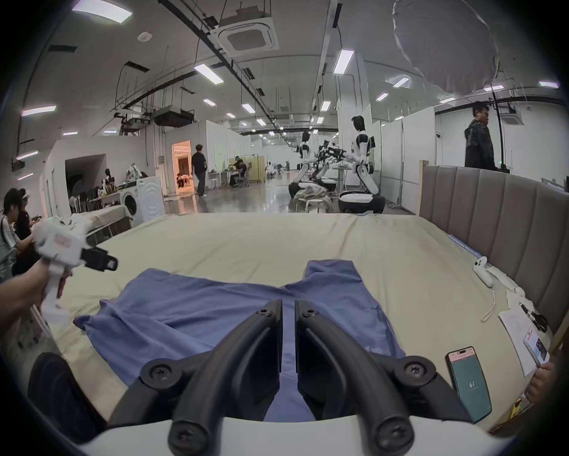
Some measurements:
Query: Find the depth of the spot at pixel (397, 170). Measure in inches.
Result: 112.7
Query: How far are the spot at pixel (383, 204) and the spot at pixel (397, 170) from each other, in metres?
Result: 1.255
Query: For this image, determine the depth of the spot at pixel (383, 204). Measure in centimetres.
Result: 229.8
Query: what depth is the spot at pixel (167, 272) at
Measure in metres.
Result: 0.446
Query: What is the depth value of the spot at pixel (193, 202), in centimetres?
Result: 454.1
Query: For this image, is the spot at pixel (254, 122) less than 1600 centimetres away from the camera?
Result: Yes.
